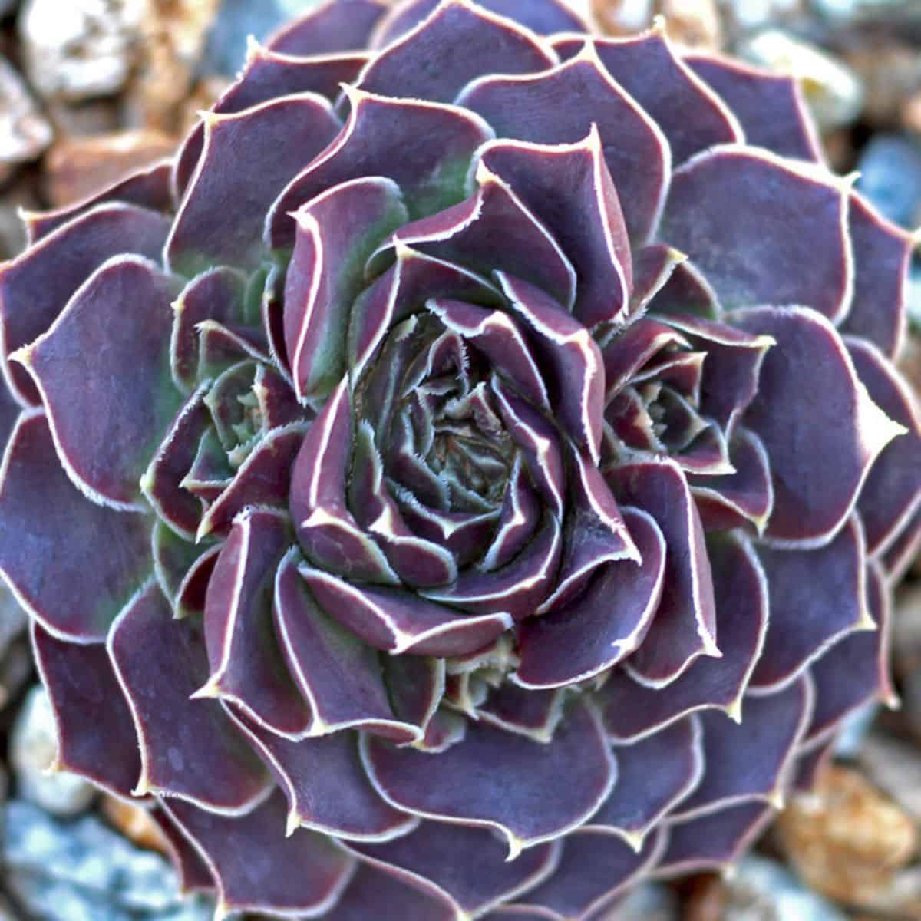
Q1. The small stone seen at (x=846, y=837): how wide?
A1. Around 1.4 centimetres

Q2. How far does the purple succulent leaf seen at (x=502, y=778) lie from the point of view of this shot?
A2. Around 17.2 centimetres

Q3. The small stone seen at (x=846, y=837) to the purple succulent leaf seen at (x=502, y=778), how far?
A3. Around 6.4 centimetres

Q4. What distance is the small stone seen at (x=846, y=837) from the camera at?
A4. Around 21.8 centimetres

